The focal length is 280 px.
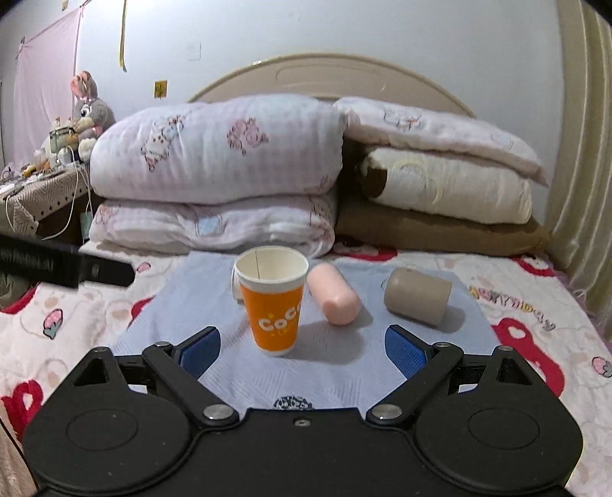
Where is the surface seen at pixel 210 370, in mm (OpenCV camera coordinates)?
(-121, 139, 347)

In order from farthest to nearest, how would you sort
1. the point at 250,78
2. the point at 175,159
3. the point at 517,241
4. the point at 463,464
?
the point at 250,78
the point at 517,241
the point at 175,159
the point at 463,464

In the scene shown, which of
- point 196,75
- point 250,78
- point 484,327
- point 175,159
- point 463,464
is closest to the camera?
point 463,464

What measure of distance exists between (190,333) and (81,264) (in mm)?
314

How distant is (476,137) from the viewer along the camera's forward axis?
0.56 m

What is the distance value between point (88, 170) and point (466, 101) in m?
1.67

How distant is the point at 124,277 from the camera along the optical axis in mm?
158

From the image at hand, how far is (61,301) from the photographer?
17.30 inches

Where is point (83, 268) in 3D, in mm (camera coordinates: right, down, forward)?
(-123, 1, 126)

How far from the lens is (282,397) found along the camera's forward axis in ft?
1.06

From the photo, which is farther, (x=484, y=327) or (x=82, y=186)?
(x=82, y=186)

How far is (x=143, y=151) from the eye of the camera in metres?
0.53

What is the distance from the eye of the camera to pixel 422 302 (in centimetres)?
41.2

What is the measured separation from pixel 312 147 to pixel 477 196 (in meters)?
0.42

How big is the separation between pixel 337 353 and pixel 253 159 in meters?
0.38

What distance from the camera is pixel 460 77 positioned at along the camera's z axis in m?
0.81

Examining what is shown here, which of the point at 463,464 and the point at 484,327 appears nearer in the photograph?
the point at 463,464

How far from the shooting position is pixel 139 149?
1.726 feet

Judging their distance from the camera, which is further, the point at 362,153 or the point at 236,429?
the point at 362,153

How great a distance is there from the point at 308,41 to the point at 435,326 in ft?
3.54

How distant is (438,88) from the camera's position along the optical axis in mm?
814

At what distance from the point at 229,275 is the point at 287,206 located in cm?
18.7

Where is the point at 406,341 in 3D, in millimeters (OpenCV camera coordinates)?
(43, 32, 110)
